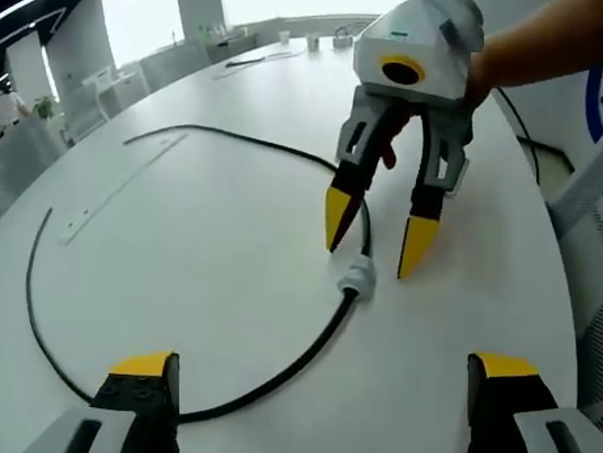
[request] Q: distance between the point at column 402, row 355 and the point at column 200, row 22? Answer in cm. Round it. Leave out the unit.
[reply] 333
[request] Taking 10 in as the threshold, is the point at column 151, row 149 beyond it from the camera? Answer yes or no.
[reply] yes
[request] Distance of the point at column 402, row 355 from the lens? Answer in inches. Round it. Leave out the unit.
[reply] 6
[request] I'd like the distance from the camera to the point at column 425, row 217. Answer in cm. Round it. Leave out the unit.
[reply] 18
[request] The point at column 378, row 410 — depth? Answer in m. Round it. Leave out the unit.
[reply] 0.13
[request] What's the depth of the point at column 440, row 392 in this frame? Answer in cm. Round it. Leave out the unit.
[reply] 13
